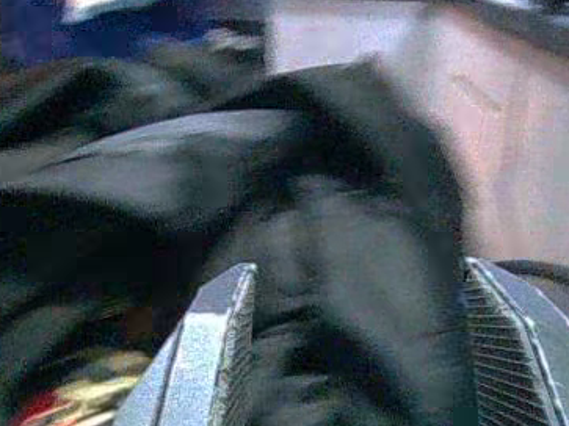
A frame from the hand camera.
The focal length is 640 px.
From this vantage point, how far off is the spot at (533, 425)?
Approximately 7.7 centimeters.
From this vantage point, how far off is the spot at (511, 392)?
Approximately 8.6 centimeters.
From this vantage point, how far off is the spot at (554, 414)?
Approximately 7.3 centimeters.
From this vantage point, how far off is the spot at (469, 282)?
Approximately 10.6 centimeters.
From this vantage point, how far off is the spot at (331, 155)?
Approximately 36.2 centimeters.
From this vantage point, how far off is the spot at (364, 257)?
Approximately 33.1 centimeters.
